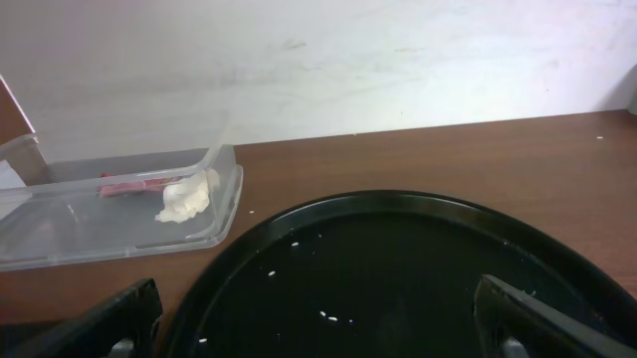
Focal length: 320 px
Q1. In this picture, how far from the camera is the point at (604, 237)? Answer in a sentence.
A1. The camera is separated from the point at (604, 237) by 0.329m.

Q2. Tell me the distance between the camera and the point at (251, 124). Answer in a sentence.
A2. Seen from the camera, the point at (251, 124) lies at a depth of 0.615m.

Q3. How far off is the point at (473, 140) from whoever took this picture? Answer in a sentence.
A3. From where the picture was taken, the point at (473, 140) is about 0.547m away.

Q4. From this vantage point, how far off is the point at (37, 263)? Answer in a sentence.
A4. The camera's distance to the point at (37, 263) comes out to 0.370m.

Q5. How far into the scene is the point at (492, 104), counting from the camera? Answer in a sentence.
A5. The distance from the camera to the point at (492, 104) is 0.596m.

